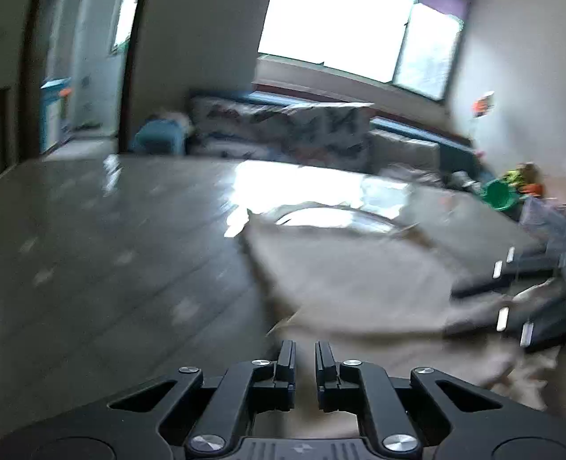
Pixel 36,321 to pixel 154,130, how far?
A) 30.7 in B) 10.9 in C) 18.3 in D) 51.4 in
D
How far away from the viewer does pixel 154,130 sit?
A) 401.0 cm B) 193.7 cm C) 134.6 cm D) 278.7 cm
C
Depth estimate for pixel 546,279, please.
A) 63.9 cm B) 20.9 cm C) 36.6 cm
B
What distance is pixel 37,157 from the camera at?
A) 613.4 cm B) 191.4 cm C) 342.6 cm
B
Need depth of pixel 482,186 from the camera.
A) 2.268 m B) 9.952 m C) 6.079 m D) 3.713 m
A
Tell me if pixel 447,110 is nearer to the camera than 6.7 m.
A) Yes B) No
A
